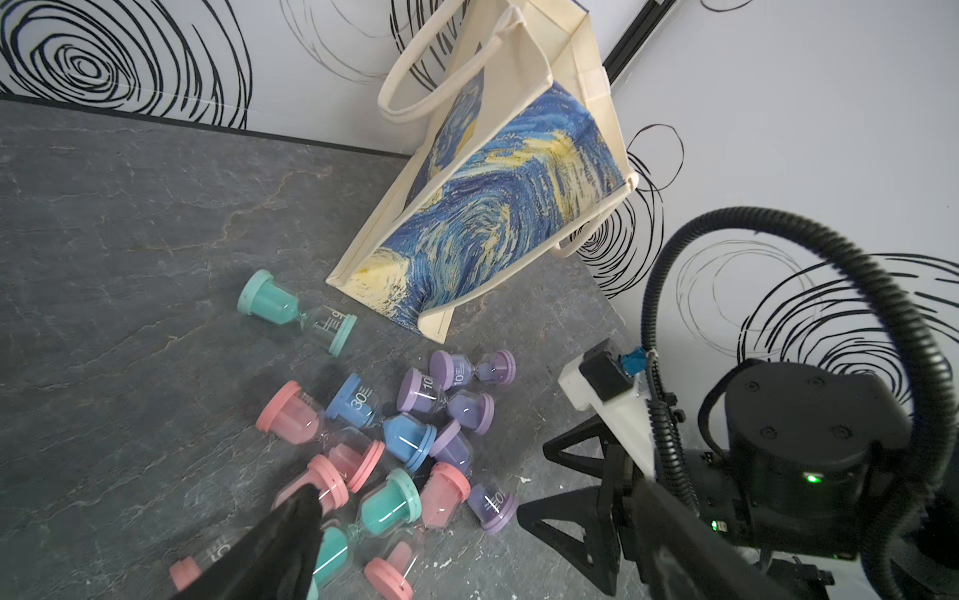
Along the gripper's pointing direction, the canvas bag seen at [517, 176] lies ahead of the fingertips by 27 cm.
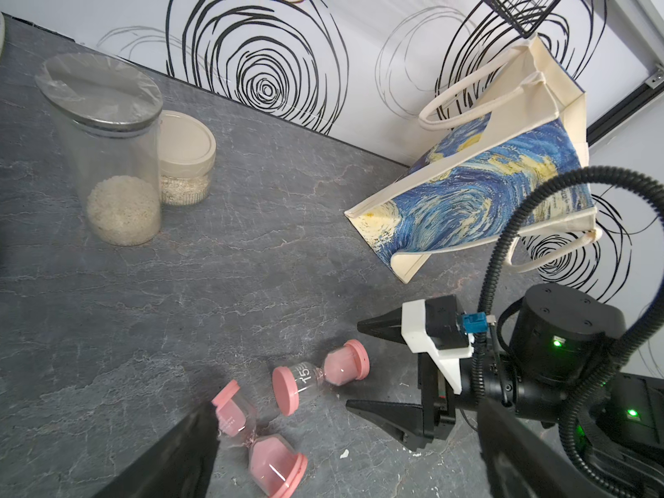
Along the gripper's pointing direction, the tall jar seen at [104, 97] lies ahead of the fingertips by 16 cm.
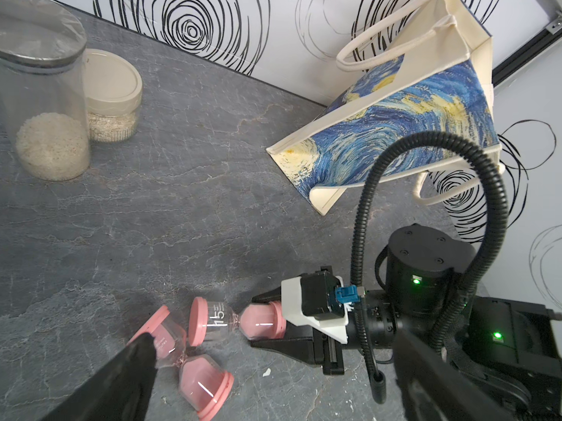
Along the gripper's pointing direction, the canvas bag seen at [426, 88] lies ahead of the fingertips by 27 cm.
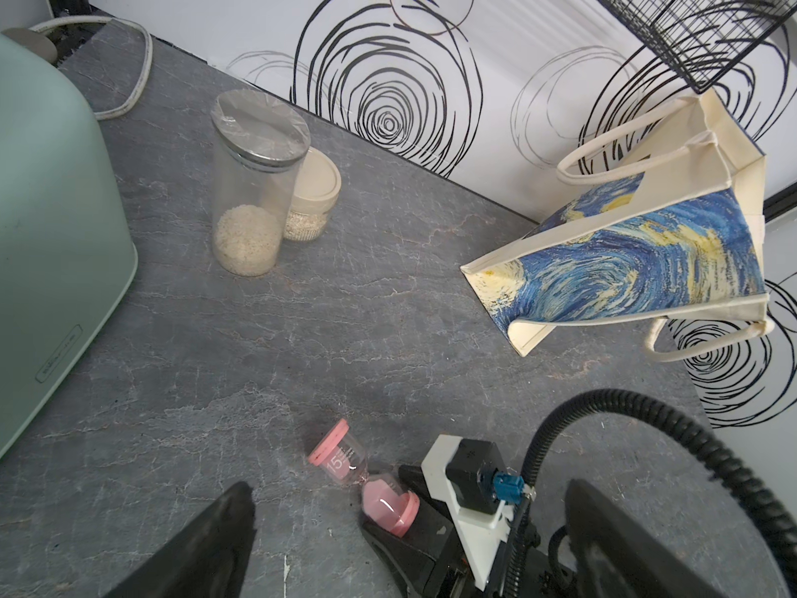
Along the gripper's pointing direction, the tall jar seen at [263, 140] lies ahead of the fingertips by 21 cm.
